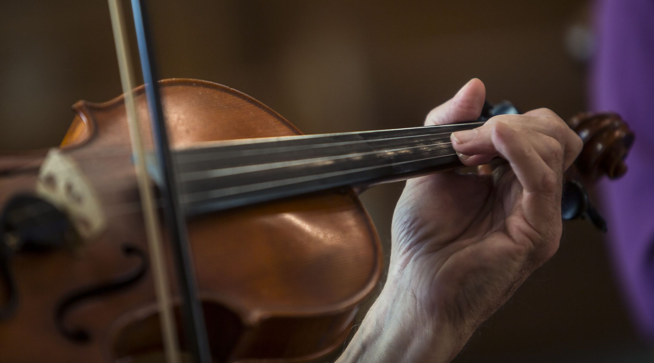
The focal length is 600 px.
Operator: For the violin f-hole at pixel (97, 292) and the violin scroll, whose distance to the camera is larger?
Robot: The violin scroll.
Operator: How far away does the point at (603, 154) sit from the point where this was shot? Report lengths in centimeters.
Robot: 41.6 centimetres.
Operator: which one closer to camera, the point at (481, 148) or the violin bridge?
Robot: The violin bridge.
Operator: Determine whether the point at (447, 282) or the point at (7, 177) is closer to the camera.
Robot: The point at (7, 177).
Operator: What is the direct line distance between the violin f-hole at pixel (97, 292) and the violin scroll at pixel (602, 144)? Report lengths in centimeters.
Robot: 33.4 centimetres.
